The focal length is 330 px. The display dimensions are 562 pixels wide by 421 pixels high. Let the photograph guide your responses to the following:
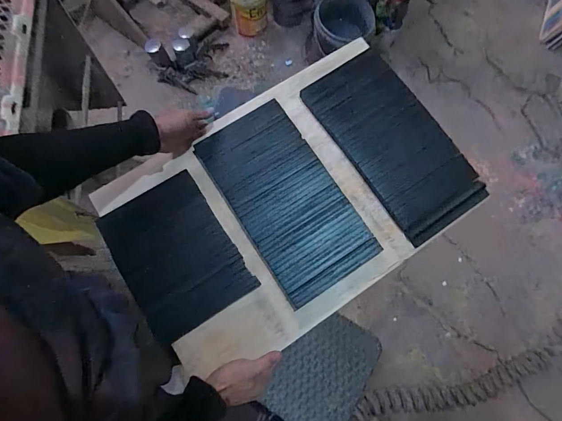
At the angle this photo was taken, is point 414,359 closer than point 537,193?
Yes

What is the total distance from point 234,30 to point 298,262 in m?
1.69

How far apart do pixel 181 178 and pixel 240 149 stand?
0.12 metres

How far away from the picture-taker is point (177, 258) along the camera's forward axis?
1.770ft

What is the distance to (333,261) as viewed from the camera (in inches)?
21.50

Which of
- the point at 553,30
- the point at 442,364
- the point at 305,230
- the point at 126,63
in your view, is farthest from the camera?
the point at 553,30

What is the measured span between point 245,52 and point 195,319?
163.7 centimetres

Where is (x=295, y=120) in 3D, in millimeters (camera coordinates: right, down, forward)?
(28, -170, 625)

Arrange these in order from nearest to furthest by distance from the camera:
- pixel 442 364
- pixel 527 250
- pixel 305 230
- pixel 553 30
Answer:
pixel 305 230
pixel 442 364
pixel 527 250
pixel 553 30

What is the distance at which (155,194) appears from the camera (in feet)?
1.86

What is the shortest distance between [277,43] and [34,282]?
73.05 inches

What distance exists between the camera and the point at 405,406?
4.114 feet

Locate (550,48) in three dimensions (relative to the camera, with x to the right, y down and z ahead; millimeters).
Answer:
(1612, -968, 1974)

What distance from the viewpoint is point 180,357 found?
523 mm

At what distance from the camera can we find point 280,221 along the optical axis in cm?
56.1

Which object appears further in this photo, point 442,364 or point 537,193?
point 537,193

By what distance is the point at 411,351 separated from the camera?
1.33 m

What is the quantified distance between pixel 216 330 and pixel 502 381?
1.32 m

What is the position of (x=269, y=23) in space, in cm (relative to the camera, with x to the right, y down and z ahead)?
(-6.7, -102.5, 179.5)

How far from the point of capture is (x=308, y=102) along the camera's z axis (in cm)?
62.1

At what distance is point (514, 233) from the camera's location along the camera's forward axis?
5.088 ft

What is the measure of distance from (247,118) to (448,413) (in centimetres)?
130.7

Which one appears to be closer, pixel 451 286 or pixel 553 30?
pixel 451 286
